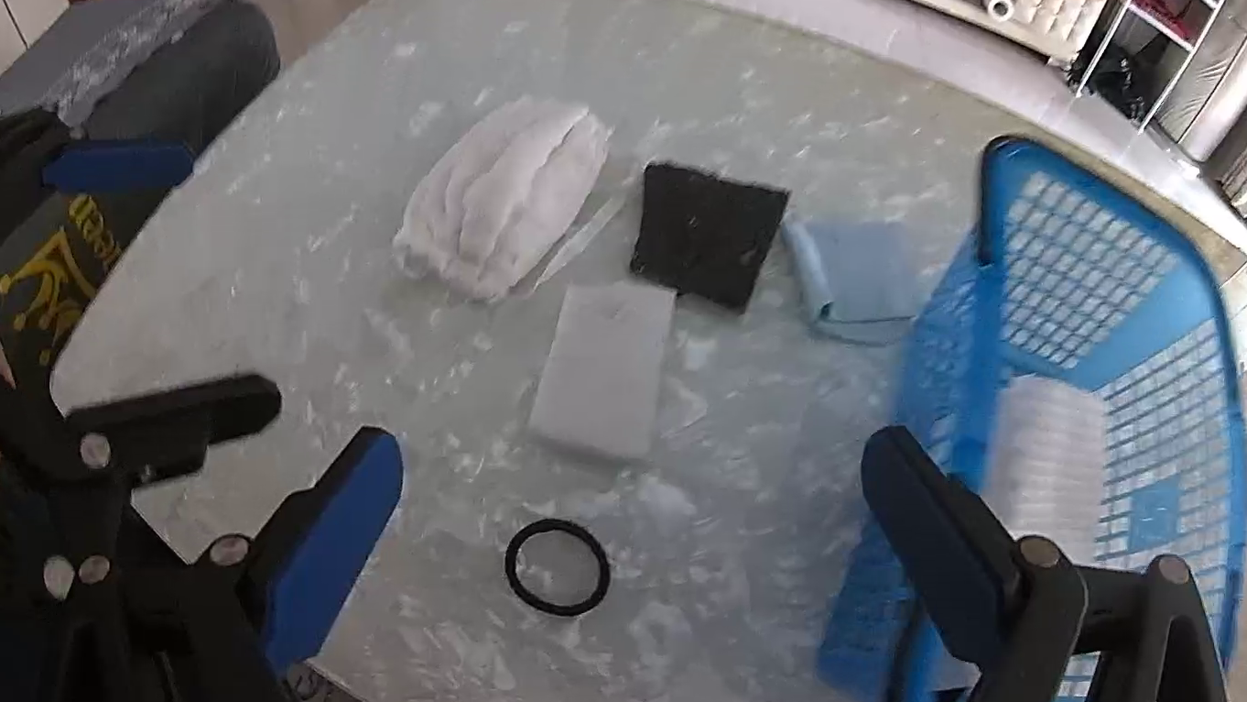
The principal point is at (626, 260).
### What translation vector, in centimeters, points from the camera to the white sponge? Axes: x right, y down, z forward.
(-1.3, 5.3, 26.3)

